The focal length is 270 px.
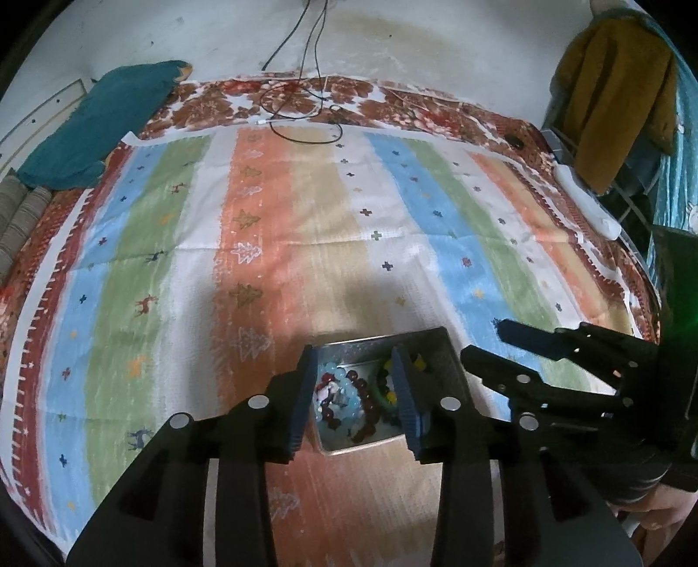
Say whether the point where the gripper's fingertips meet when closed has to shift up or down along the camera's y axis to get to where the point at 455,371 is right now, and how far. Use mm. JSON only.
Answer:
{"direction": "down", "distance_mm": 45}

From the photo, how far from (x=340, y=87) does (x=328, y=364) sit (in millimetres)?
886

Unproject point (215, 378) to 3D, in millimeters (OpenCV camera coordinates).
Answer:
(-137, 90, 229)

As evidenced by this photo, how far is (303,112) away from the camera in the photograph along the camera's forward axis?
0.629 m

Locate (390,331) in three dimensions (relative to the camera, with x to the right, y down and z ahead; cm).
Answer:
(4.3, 5.2, 31.4)

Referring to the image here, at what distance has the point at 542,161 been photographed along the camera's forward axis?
840 millimetres

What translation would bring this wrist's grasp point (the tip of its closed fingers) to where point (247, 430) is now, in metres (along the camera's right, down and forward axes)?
(-0.031, 0.007, -0.064)

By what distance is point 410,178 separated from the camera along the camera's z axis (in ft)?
1.715

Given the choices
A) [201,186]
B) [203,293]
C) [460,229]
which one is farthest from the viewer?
[460,229]

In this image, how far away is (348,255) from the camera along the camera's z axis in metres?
0.368

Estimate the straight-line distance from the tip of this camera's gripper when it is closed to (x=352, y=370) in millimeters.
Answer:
150

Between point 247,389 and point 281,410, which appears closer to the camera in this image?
point 281,410

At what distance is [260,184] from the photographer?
419mm

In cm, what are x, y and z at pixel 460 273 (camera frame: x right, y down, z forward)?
(16.3, -2.1, 38.8)

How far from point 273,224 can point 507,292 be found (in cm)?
38.5

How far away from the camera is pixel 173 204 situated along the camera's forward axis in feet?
1.175

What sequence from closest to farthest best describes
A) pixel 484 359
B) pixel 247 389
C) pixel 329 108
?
pixel 484 359
pixel 247 389
pixel 329 108

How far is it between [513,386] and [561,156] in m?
1.326

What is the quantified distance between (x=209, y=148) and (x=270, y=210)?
26.9cm

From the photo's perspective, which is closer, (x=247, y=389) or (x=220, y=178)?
(x=247, y=389)

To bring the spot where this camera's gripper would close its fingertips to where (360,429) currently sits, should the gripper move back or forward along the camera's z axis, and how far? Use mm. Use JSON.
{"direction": "forward", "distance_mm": 107}

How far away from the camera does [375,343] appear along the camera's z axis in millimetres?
242

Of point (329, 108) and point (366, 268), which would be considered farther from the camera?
point (329, 108)

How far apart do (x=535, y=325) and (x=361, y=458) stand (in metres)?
0.341

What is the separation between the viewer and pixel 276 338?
0.274m

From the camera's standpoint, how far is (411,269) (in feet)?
1.226
